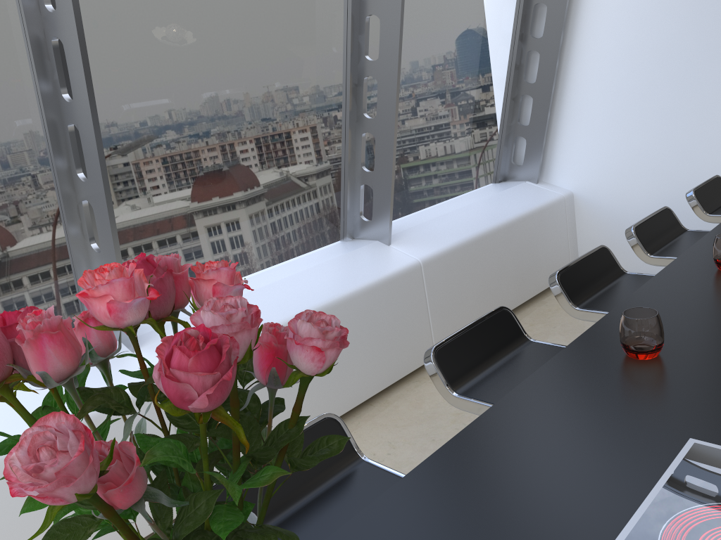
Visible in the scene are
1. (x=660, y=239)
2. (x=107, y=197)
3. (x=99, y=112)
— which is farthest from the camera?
(x=660, y=239)

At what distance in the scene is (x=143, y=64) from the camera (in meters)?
2.49

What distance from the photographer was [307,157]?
3282mm

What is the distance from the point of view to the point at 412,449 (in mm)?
2793

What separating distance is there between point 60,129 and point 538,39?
3.13 m

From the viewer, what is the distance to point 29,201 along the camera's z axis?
2365 mm

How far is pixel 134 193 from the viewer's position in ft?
8.72

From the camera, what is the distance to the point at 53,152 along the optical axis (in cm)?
234

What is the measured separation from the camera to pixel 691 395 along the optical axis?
127 cm

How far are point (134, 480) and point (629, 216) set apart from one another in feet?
14.0

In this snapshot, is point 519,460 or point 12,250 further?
point 12,250

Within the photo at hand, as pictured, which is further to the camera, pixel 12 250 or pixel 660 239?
pixel 660 239

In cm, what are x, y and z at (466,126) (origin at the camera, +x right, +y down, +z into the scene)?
(71, -97, 419)

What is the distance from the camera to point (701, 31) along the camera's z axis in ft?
11.7

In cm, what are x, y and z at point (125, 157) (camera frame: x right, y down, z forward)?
(-97, -47, 257)

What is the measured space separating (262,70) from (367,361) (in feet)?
4.93

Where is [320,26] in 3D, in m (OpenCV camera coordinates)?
(-0.20, -1.19, 3.04)

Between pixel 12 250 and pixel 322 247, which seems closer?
pixel 12 250

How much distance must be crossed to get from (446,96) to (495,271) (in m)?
1.14

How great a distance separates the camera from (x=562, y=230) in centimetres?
438

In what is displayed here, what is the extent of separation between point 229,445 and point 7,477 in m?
0.29

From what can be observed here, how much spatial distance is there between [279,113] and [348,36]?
554 mm

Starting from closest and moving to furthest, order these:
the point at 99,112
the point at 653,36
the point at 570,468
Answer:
the point at 570,468
the point at 99,112
the point at 653,36
